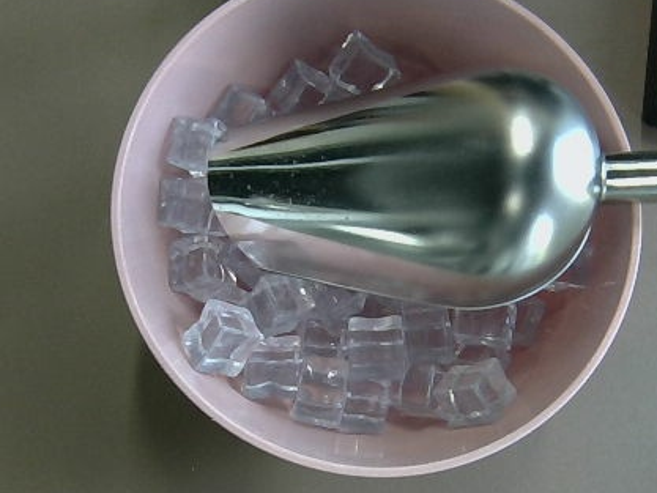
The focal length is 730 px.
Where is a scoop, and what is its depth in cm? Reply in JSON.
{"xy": [448, 192], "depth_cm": 26.3}
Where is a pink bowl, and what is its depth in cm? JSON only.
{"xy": [445, 25], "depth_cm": 30.4}
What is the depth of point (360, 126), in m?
0.27
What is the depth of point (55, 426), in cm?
35.4
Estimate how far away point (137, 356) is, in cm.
36.0
